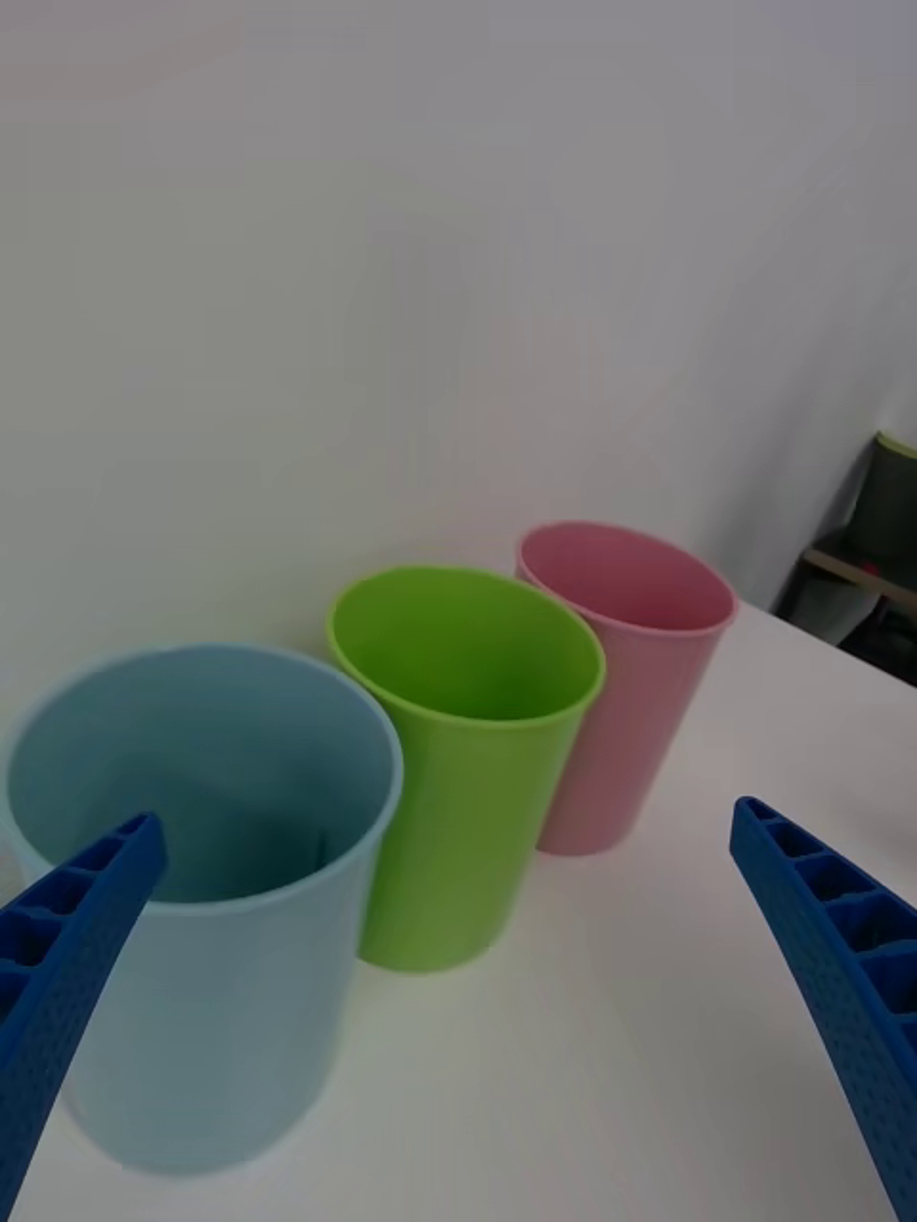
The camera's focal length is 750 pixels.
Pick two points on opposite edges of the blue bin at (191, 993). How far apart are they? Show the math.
Real size ~ 25.6 cm
Edges: (170, 649), (279, 1136)
Size in the image = sqrt((279 - 170)**2 + (1136 - 649)**2) = 499 px
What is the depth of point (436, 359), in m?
0.549
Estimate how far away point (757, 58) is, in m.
0.653
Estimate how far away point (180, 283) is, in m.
0.399
